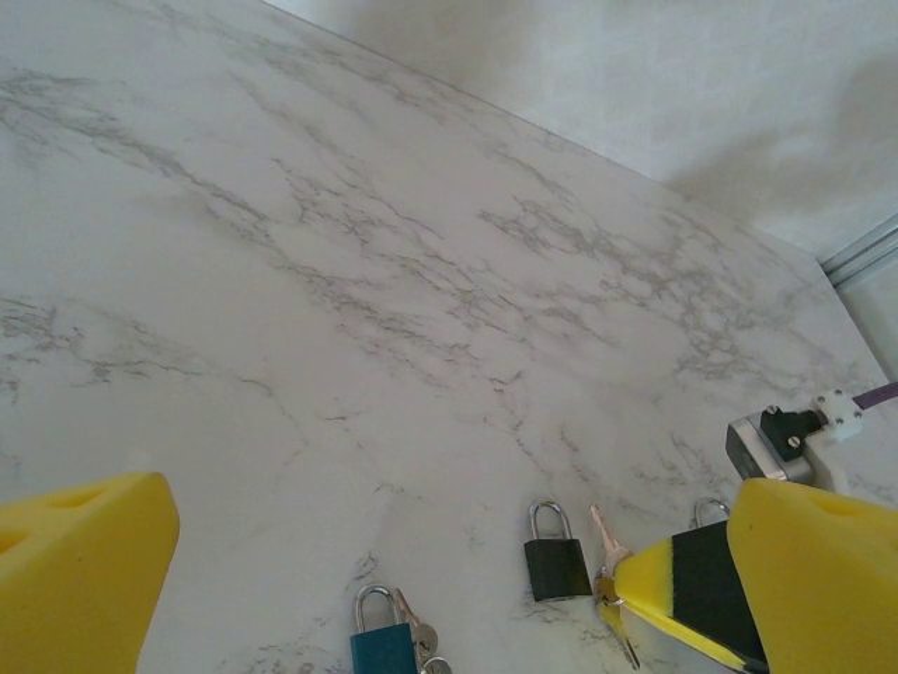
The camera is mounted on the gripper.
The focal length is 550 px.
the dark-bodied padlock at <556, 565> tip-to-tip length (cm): 5.4
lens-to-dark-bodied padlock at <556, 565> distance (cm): 27.1
